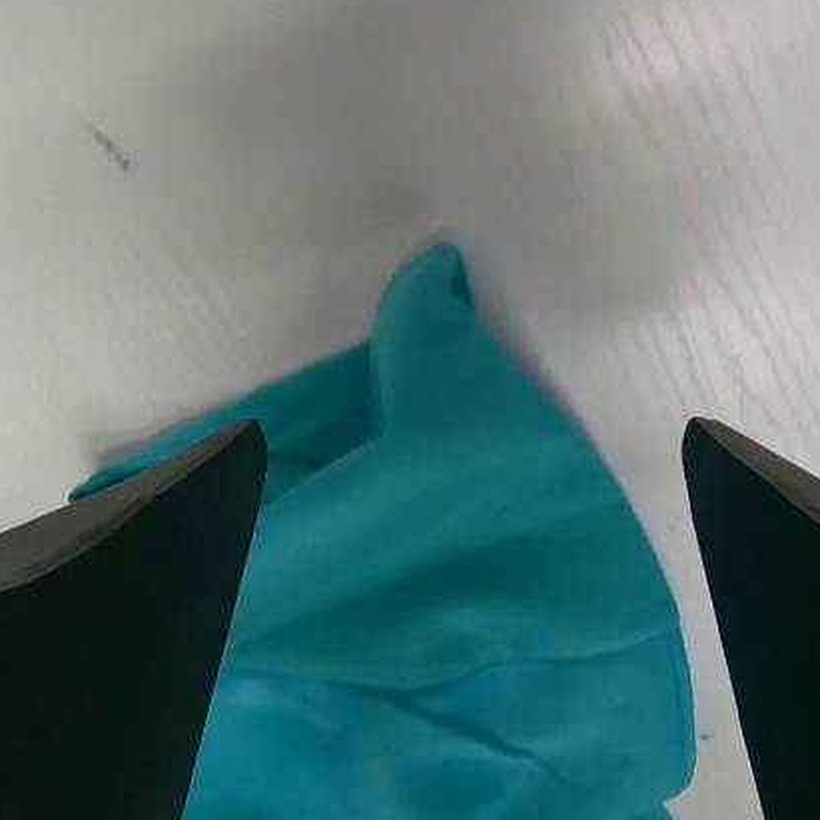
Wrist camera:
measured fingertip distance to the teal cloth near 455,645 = 3.7 in.
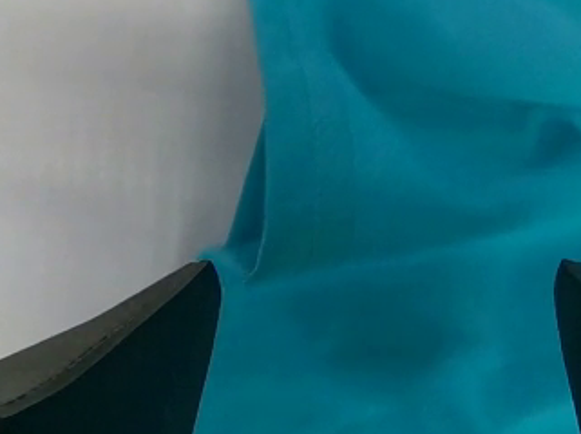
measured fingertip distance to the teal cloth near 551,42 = 3.3 in.
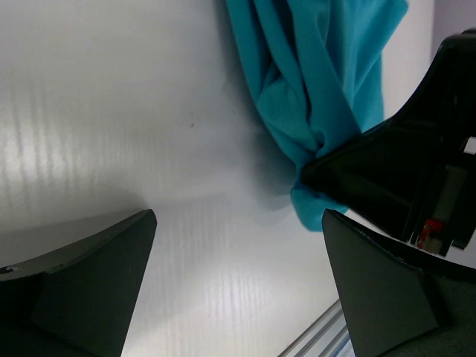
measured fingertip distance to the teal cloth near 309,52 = 3.8 in.
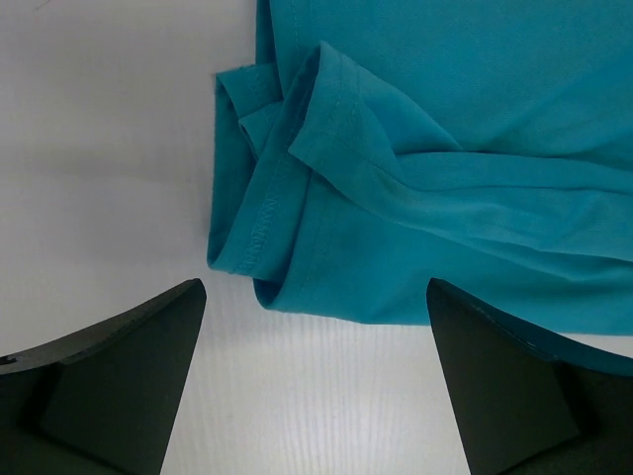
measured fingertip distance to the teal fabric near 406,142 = 3.2 in.
